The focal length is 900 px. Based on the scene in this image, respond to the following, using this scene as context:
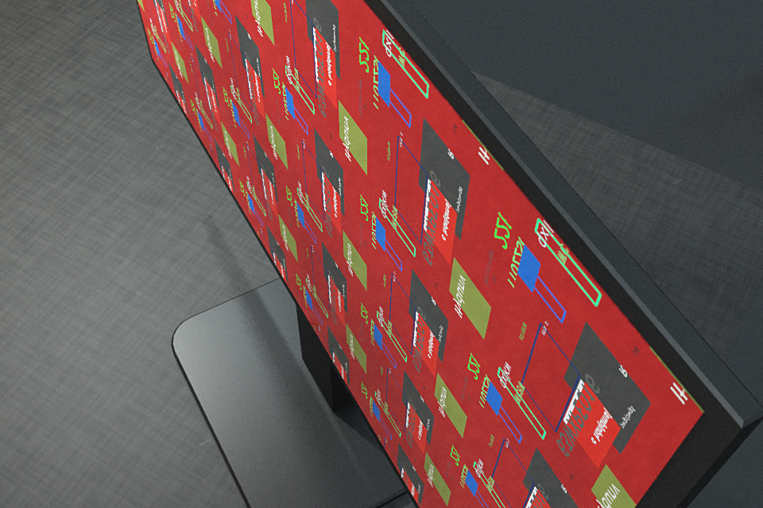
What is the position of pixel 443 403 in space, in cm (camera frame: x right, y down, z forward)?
(2.7, 6.7, 40.0)

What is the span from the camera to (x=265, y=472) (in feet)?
2.238

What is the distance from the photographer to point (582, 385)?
0.875 feet

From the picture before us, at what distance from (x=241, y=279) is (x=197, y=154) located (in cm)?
15.6

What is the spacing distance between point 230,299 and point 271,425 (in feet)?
0.409

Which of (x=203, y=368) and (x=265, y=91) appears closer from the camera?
(x=265, y=91)

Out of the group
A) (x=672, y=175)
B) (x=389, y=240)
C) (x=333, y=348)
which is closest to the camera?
(x=389, y=240)

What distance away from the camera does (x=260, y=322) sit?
2.486ft

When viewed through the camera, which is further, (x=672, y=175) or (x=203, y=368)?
(x=672, y=175)

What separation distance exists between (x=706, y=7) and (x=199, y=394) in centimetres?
176.7

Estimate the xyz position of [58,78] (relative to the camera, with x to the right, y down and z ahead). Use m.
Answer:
(-0.336, -0.183, 0.934)

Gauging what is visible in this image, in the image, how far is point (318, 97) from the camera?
38.3 cm

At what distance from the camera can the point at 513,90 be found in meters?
0.934

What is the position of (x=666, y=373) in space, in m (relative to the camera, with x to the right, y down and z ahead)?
(0.070, 0.029, 0.222)

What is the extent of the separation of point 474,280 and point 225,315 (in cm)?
48.3

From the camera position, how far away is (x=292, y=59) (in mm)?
395

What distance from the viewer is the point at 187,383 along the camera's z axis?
0.726 meters

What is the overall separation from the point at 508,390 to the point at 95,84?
2.400 ft

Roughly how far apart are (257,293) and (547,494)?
18.83 inches

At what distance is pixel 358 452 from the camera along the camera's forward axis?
0.693 meters

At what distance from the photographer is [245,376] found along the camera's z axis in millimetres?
728

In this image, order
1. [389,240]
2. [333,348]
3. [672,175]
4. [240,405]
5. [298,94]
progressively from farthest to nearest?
[672,175], [240,405], [333,348], [298,94], [389,240]
